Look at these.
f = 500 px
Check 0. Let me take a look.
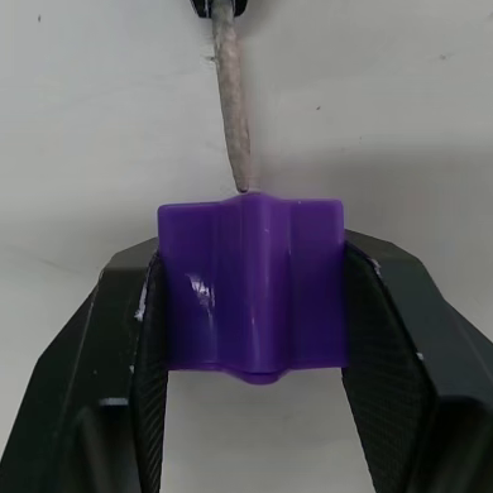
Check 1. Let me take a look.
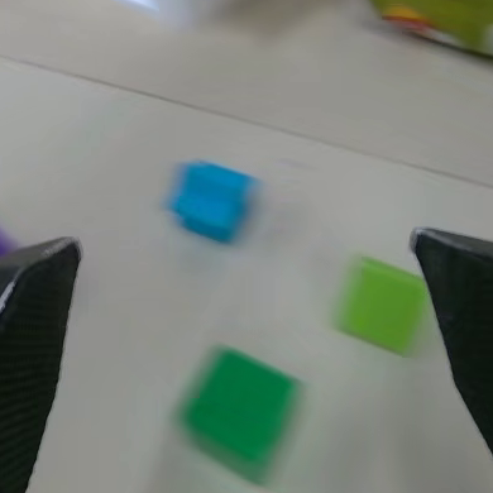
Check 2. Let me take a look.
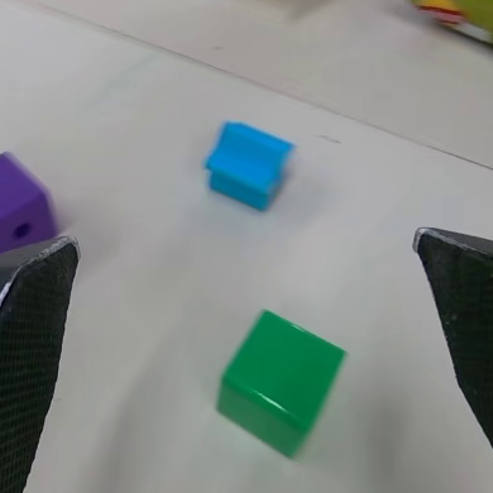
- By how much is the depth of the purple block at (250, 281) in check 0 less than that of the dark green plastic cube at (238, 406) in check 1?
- 7.2 centimeters
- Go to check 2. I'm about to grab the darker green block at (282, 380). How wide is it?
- 2.8 centimeters
